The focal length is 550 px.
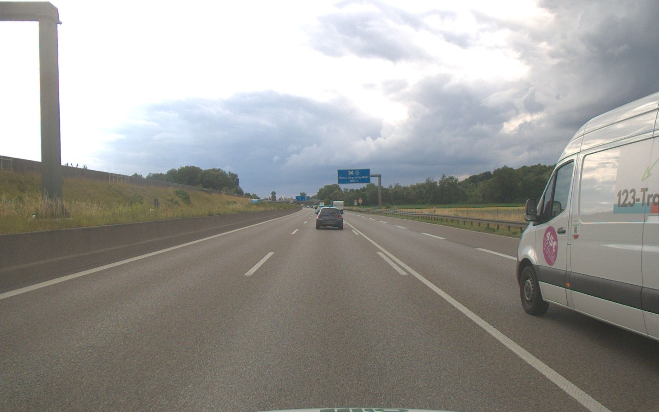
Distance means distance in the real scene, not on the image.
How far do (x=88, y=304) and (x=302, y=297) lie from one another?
3317mm

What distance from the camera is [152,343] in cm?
618

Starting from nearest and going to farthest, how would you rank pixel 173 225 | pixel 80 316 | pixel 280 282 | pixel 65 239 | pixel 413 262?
1. pixel 80 316
2. pixel 280 282
3. pixel 65 239
4. pixel 413 262
5. pixel 173 225

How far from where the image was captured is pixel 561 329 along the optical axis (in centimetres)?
698

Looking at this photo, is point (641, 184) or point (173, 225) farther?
point (173, 225)

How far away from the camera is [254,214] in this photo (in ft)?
158

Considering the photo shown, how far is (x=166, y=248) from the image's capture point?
1980cm

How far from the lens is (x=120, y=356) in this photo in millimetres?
5595

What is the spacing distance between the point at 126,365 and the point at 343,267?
891 cm

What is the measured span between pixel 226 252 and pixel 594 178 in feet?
44.0

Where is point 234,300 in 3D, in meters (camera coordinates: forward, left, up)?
(8.93, 1.61, -1.51)

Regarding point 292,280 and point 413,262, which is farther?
point 413,262

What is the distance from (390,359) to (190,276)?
24.3ft

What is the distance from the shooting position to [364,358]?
18.9 feet

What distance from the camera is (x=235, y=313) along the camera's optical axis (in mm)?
7897

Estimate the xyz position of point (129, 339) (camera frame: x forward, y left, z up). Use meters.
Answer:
(6.32, 2.34, -1.48)

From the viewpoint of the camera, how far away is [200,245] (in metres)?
21.0

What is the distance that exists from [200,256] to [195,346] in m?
11.0

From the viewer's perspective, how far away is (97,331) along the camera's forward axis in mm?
6611

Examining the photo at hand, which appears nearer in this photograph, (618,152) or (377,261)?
(618,152)

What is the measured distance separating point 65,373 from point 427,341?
371 centimetres

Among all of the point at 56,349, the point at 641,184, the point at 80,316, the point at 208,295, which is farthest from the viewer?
the point at 208,295

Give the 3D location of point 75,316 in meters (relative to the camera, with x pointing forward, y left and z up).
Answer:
(7.63, 3.57, -1.50)
